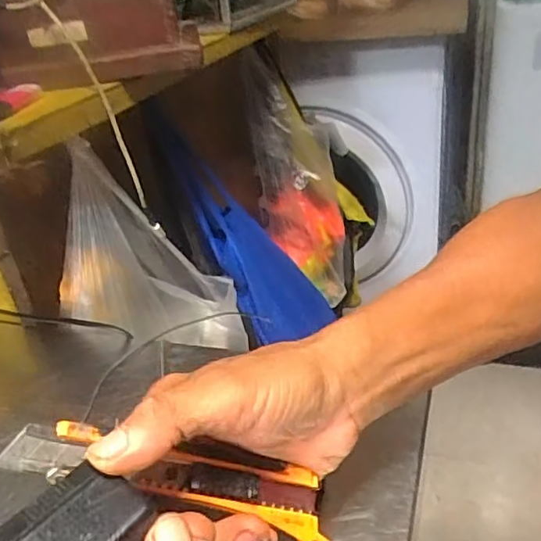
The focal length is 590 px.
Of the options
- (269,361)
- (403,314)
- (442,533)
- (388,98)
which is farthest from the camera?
(388,98)

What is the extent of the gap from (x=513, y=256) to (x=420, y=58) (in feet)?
3.336

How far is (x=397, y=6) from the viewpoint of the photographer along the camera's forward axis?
4.820 feet

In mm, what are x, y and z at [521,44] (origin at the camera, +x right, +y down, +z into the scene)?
(552, -497, 1296)

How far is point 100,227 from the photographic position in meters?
0.559

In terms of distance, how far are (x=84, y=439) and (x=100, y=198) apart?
357 millimetres

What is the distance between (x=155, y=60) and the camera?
50.2 centimetres

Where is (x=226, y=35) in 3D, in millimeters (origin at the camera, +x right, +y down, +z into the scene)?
(-51, -274, 687)

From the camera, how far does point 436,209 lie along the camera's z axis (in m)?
1.411

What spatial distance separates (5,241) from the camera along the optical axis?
51.0cm

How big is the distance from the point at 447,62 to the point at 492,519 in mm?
942

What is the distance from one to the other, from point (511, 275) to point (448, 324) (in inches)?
2.13

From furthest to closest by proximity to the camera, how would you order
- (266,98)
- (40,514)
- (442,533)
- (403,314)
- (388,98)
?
1. (388,98)
2. (442,533)
3. (266,98)
4. (403,314)
5. (40,514)

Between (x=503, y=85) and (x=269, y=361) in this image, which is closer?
(x=269, y=361)

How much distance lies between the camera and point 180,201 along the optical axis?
67.1 cm

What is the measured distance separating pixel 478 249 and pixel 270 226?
0.675m

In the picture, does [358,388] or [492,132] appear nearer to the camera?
[358,388]

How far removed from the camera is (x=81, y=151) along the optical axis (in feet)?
1.828

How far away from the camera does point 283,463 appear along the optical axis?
285 mm

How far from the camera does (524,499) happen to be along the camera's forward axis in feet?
3.890

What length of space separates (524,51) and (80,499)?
1.400 metres

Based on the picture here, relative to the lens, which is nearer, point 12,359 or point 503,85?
point 12,359

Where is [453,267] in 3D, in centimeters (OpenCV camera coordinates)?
(10.5, -0.2, 33.9)
